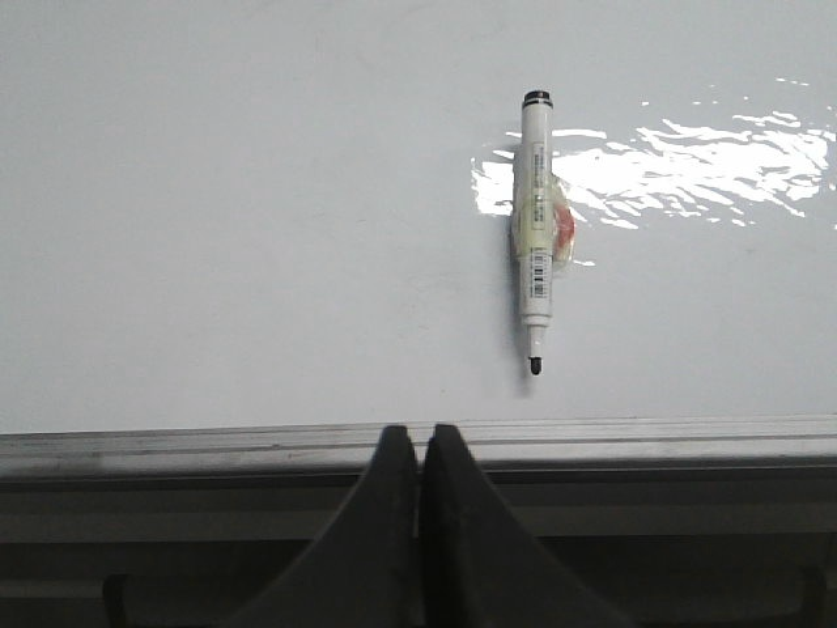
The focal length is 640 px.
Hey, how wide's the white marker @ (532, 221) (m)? 0.020 metres
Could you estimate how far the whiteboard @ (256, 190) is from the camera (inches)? 13.1 inches
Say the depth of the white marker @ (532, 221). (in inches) 11.6 inches
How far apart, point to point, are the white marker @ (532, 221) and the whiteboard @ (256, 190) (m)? 0.142 metres
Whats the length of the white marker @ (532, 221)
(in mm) 134 millimetres
